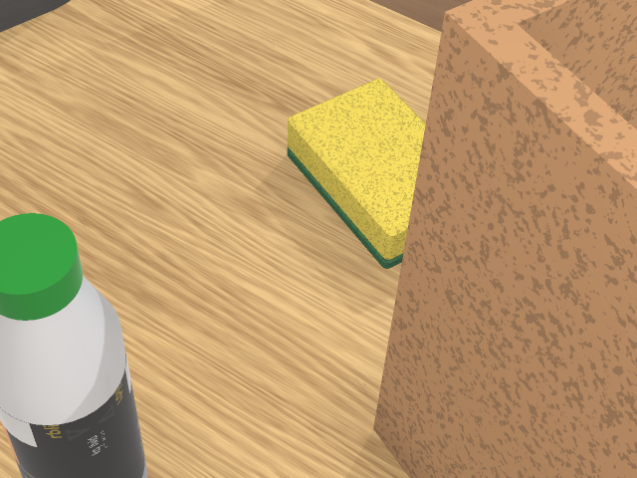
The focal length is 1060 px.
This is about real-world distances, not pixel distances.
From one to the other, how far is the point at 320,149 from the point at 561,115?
26.1 cm

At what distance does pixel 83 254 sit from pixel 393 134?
158 millimetres

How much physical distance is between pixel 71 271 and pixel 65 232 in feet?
0.045

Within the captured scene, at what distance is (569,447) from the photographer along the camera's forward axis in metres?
0.310

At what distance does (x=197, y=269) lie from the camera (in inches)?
19.39

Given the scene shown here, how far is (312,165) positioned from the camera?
51.7 centimetres

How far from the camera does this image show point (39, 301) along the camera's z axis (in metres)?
0.302

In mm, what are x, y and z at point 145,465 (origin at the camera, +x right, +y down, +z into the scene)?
(-68, 90, 419)

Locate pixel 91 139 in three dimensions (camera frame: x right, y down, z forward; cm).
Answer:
(-11.6, -5.1, 54.1)

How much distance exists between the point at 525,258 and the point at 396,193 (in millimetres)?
204

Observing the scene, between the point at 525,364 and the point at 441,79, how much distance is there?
3.46 inches

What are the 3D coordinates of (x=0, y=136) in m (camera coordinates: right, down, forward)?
(-0.163, -0.052, 0.540)

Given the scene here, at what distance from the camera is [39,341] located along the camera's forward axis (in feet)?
1.036

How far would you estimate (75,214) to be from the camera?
0.510 meters

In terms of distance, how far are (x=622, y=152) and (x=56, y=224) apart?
16.3cm

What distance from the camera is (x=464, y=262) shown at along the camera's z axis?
0.319 meters

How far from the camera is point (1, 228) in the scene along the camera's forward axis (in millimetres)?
312

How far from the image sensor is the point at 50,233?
31.2 centimetres
